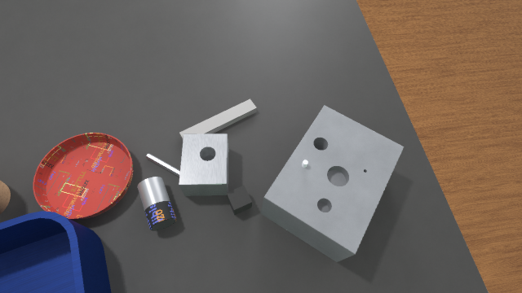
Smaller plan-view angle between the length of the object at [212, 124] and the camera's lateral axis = 32°
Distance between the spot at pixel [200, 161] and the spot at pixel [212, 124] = 3.3 inches
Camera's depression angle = 62°
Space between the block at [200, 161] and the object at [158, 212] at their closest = 0.7 inches
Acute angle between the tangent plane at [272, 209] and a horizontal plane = 90°
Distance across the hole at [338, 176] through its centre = 1.1 inches
